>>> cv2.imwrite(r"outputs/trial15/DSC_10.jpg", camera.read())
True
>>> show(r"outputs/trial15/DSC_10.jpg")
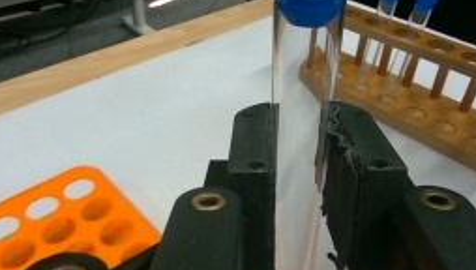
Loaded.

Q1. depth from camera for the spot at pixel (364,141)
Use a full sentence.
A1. From the viewpoint of this photo, the spot at pixel (364,141) is 8.3 cm away.

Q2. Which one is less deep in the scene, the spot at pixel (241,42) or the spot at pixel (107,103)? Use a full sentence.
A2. When the spot at pixel (241,42) and the spot at pixel (107,103) are compared by distance to the camera, the closer is the spot at pixel (107,103).

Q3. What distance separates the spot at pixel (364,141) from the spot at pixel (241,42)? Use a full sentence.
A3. The Euclidean distance from the spot at pixel (364,141) to the spot at pixel (241,42) measures 44.8 cm.

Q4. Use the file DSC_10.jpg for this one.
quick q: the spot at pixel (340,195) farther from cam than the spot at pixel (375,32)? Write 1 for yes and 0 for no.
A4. 0

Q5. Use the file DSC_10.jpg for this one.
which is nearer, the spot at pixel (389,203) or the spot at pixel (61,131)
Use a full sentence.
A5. Out of the spot at pixel (389,203) and the spot at pixel (61,131), closest to the camera is the spot at pixel (389,203).

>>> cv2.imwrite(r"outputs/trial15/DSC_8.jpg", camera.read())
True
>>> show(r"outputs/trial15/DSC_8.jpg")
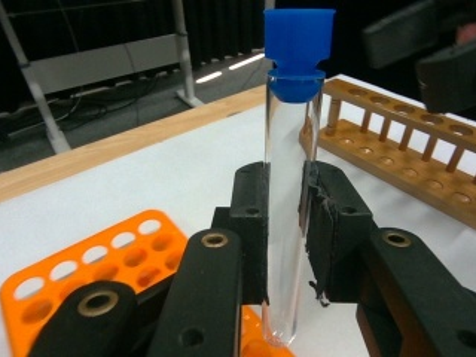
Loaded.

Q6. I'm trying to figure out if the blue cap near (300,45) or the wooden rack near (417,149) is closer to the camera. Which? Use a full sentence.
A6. Between the wooden rack near (417,149) and the blue cap near (300,45), the nearer to the camera turns out to be the blue cap.

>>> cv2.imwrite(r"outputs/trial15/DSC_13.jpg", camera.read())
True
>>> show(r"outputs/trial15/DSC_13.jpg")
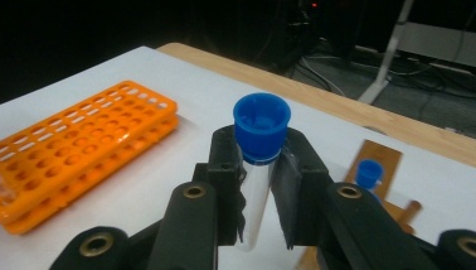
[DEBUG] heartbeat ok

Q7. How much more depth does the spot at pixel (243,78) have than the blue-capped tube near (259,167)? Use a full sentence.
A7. Compared with the blue-capped tube near (259,167), the spot at pixel (243,78) is farther from the lens by 50.1 cm.

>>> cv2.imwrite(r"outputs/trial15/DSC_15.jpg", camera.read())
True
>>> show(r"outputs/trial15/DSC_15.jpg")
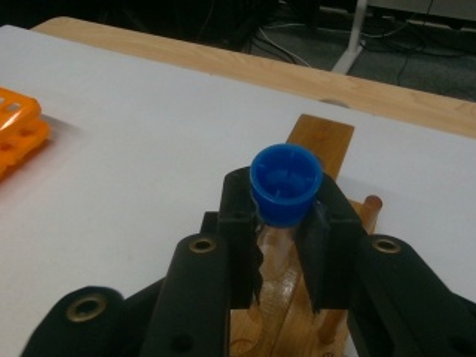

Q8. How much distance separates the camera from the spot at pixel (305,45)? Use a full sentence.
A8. The range from the camera to the spot at pixel (305,45) is 173.1 cm.

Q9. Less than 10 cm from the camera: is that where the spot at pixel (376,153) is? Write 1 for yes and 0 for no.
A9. 0

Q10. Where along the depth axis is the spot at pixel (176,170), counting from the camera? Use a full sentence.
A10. The picture puts the spot at pixel (176,170) at a depth of 30.0 cm.

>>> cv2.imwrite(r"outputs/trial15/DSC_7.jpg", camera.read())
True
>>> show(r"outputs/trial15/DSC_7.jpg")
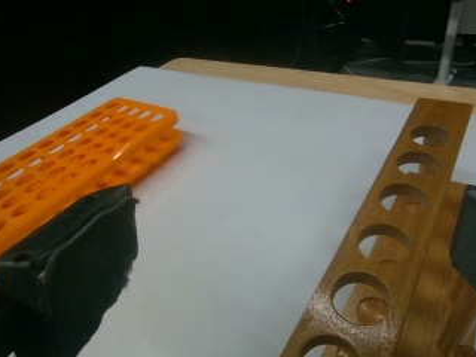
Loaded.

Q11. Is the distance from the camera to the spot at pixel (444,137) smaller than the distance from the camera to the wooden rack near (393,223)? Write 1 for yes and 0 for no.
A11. 0

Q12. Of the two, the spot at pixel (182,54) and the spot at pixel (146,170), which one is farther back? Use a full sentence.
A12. As for the spot at pixel (182,54) and the spot at pixel (146,170), the farther away is the spot at pixel (182,54).

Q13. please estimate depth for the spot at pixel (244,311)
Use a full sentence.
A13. Looking through the camera, the spot at pixel (244,311) is about 22.3 cm away.

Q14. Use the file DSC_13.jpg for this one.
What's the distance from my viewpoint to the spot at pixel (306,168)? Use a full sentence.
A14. The camera is separated from the spot at pixel (306,168) by 7.3 cm.

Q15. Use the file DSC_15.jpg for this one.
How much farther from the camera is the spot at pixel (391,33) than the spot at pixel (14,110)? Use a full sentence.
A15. The camera's distance to the spot at pixel (391,33) is greater than its distance to the spot at pixel (14,110) by 142.3 cm.

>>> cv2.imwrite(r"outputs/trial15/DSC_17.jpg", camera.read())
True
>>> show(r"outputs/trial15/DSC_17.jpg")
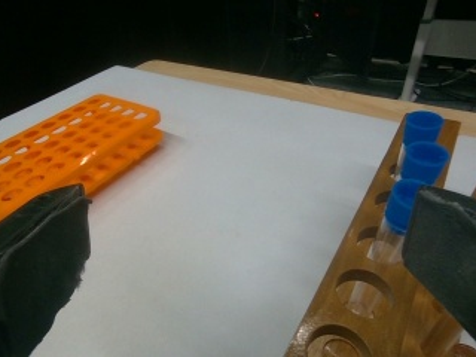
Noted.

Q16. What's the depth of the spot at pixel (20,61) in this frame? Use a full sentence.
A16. The camera is separated from the spot at pixel (20,61) by 100.6 cm.

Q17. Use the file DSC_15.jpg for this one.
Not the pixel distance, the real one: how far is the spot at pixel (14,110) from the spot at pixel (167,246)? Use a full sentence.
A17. The direct distance between the spot at pixel (14,110) and the spot at pixel (167,246) works out to 19.3 cm.

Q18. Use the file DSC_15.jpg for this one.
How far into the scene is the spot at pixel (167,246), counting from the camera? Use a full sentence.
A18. The camera is separated from the spot at pixel (167,246) by 24.8 cm.

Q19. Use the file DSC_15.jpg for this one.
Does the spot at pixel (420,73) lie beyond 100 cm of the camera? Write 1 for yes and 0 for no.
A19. 1

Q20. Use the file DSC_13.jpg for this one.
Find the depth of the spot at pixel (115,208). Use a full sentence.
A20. From the lens, the spot at pixel (115,208) is about 31.3 cm away.

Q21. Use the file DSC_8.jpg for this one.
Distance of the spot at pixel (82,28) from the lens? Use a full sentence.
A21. The picture puts the spot at pixel (82,28) at a depth of 178.7 cm.

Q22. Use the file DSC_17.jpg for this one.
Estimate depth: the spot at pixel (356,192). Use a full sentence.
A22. The spot at pixel (356,192) appears at a camera distance of 31.1 cm.

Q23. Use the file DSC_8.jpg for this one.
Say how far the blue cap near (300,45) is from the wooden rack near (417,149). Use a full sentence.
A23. A string stretched from the blue cap near (300,45) to the wooden rack near (417,149) would measure 42.6 cm.

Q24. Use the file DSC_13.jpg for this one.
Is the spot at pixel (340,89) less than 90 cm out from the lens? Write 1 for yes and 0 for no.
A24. 0

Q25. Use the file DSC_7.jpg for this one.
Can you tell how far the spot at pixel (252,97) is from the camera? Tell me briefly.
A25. The spot at pixel (252,97) sits 46.6 cm from the camera.

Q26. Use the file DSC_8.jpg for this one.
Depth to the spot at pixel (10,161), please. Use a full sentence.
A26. Measured from the camera, the spot at pixel (10,161) is 155.5 cm away.

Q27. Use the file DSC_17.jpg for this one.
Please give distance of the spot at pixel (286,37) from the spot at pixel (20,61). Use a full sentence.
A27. The 3D distance between the spot at pixel (286,37) and the spot at pixel (20,61) comes to 115.6 cm.

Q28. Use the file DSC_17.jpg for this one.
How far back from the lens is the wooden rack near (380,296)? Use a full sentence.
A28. The wooden rack near (380,296) appears at a camera distance of 14.6 cm.

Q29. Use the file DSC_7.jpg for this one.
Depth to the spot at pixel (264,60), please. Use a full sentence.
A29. In camera coordinates, the spot at pixel (264,60) has a depth of 160.3 cm.

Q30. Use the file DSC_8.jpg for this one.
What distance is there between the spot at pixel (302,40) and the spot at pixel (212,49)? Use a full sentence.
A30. The estimated distance from the spot at pixel (212,49) to the spot at pixel (302,40) is 256.2 cm.

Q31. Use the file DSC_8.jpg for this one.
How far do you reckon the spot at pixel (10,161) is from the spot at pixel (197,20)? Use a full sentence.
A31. The estimated distance from the spot at pixel (197,20) to the spot at pixel (10,161) is 144.3 cm.

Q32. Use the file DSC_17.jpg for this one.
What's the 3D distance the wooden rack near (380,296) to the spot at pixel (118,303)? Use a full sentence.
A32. The Euclidean distance from the wooden rack near (380,296) to the spot at pixel (118,303) measures 18.1 cm.

